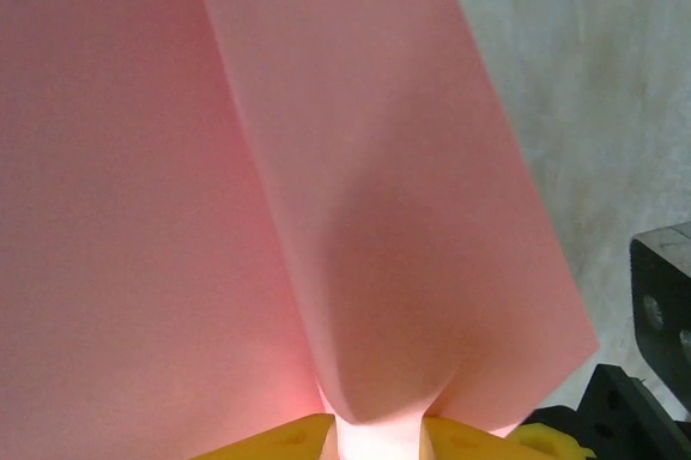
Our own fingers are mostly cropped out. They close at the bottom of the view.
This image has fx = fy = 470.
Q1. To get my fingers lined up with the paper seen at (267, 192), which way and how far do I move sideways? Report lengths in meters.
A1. 0.023 meters left to line up with the paper seen at (267, 192).

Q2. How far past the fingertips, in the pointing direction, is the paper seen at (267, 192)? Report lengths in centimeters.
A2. The paper seen at (267, 192): 2.4 centimeters.

